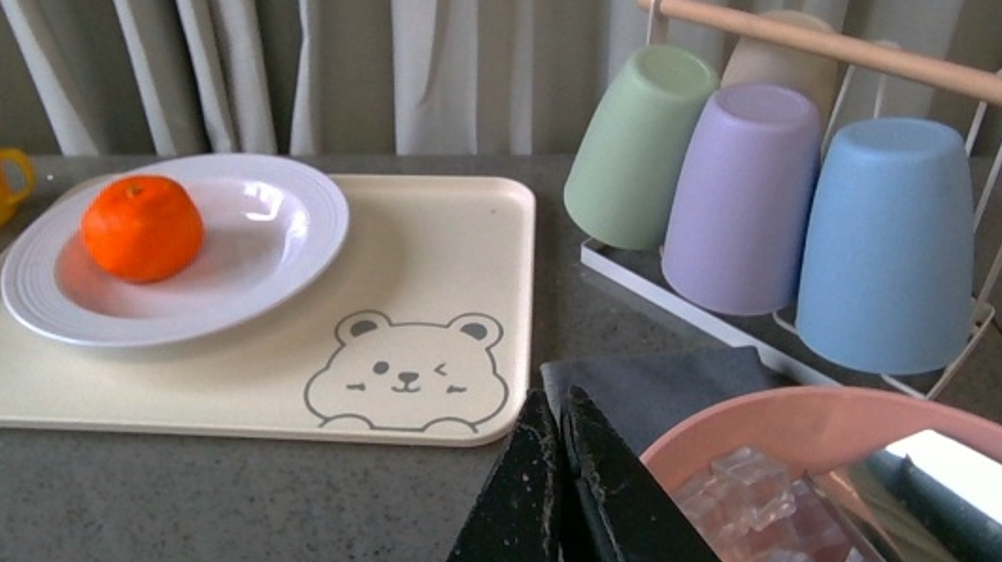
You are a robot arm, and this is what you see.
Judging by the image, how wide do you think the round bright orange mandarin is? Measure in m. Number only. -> 0.071
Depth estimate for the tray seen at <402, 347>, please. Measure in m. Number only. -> 0.456
